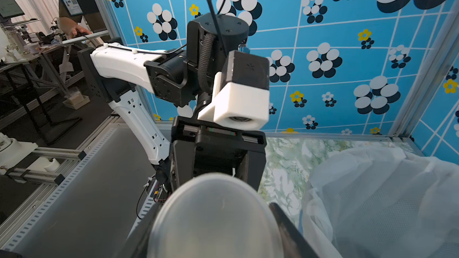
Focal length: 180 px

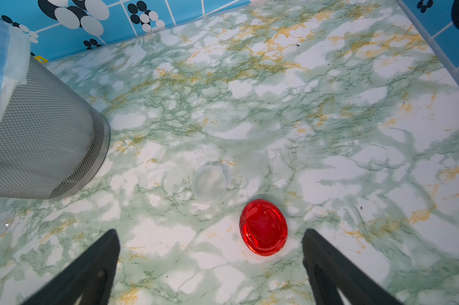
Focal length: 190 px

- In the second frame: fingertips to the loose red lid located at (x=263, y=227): 18.8 cm.
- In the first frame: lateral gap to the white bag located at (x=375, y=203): 29.2 cm to the right.
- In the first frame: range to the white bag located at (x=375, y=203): 32.2 cm.
